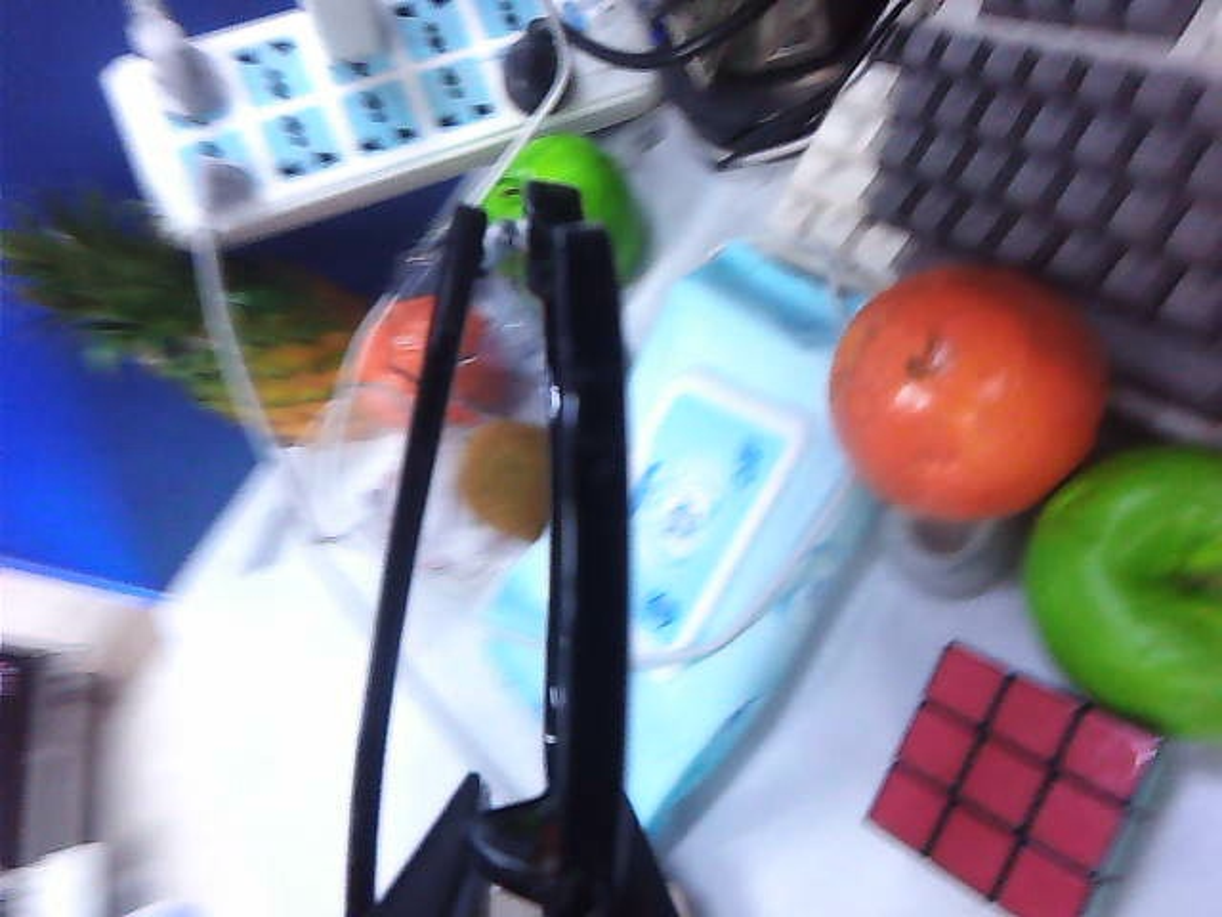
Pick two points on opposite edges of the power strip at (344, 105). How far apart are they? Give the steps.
Real size ≈ 19.3 cm
Edges: (132, 163), (500, 63)
Apparent size = √((500 − 132)² + (163 − 63)²) = 381 px
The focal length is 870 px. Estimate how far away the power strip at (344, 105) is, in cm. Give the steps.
Depth = focal length × real size / apparent size = 870 × 19.3 / 381 = 44.1 cm
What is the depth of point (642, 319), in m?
0.447
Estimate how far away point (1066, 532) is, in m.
0.237
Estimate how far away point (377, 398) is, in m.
0.417
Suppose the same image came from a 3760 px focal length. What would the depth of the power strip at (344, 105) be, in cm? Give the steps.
Depth = focal length × real size / apparent size = 3760 × 19.3 / 381 = 190.5 cm
